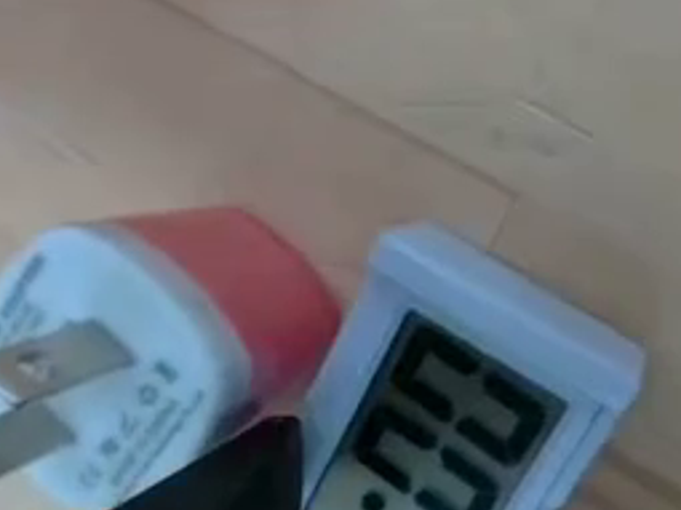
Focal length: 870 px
1. Depth of the small digital clock at (441, 503) from the viewer (inches)? Just the number.
4.2
2. Of point (84, 164) and point (599, 297), which lies nearer to the camera?
point (599, 297)
3. Report the depth value at the red plug adapter at (124, 359). Give it in inches. Just the number.
3.7
4. In this photo, does point (116, 500) lie less than 8 in from the point the shot was taken from?
Yes
5. How much distance separates the camera from point (391, 428) (inches)? Just the number.
4.3
